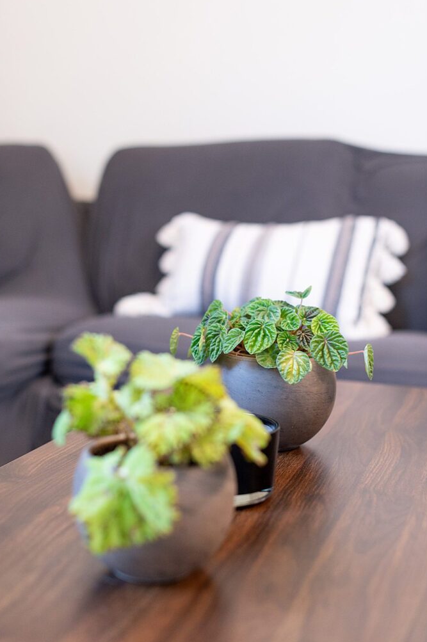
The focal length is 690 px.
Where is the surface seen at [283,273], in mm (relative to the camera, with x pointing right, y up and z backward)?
(172, 117, -1697)

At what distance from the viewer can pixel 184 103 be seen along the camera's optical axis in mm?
2337

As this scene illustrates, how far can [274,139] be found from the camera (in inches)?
80.3

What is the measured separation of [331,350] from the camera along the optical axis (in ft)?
2.55

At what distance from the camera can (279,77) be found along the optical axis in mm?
2183

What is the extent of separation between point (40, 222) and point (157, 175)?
404 mm

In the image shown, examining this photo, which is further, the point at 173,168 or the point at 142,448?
the point at 173,168

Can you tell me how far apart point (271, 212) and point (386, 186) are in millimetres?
319

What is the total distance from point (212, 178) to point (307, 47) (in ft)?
1.72

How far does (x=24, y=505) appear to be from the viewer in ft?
2.27

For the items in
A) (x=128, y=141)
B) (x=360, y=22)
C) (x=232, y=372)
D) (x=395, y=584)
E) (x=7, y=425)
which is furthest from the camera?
(x=128, y=141)

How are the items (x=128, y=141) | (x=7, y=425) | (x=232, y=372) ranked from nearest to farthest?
(x=232, y=372) < (x=7, y=425) < (x=128, y=141)

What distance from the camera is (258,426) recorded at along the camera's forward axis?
1.71 feet

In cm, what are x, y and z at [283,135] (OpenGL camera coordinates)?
(22, 60, -221)

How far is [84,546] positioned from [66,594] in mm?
69

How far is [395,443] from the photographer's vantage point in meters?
0.89

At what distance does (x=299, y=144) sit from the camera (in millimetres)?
1984

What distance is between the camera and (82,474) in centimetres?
52

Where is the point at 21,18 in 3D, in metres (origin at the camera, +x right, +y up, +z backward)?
(-0.70, 1.11, -2.52)

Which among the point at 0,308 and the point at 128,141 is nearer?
the point at 0,308

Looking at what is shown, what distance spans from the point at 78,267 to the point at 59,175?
1.18 feet

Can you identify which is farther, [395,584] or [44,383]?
[44,383]

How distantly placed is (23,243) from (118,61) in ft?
2.50
